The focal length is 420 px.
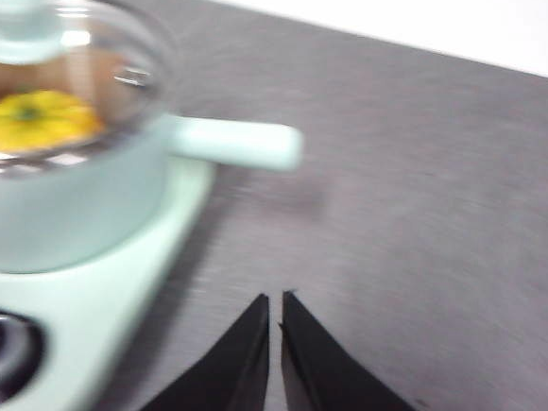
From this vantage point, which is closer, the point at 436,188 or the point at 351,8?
the point at 436,188

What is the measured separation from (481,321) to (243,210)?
21.7 cm

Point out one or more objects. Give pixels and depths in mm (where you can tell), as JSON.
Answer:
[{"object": "steamer", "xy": [69, 208], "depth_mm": 228}, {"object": "lid", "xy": [69, 57]}, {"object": "yellow pumpkin", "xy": [30, 121], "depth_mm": 272}]

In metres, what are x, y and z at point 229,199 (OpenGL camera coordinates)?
(-0.042, 0.005, -0.394)

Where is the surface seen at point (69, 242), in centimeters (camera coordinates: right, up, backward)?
(-11.8, -2.1, -24.7)

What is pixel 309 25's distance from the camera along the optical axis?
65.6 centimetres

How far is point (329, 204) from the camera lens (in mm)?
406

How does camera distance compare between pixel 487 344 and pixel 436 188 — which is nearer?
pixel 487 344

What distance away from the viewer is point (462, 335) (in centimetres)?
32.9

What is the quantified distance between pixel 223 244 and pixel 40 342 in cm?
16.0

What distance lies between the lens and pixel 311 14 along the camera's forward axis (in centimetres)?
65.6

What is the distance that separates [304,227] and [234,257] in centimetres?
7.2

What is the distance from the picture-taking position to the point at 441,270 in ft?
1.211

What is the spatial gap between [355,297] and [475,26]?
0.479 meters

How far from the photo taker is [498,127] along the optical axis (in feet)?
1.756

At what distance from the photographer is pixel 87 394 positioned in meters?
0.217

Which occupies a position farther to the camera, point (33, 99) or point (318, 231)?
point (318, 231)

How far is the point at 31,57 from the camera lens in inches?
8.61
